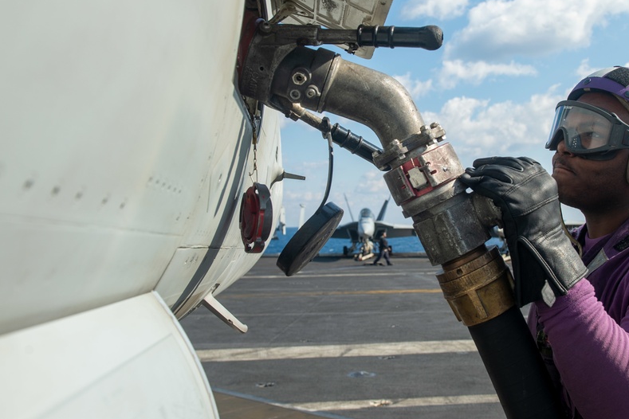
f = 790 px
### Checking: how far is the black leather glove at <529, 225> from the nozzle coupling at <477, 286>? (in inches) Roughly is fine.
5 inches

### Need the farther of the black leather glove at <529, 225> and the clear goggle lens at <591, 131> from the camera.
the clear goggle lens

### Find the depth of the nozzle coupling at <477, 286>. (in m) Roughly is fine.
1.20 meters

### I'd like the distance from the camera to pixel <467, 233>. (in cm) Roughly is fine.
120 centimeters

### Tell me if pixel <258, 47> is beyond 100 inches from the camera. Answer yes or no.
no

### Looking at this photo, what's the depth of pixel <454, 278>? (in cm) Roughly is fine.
121 centimeters

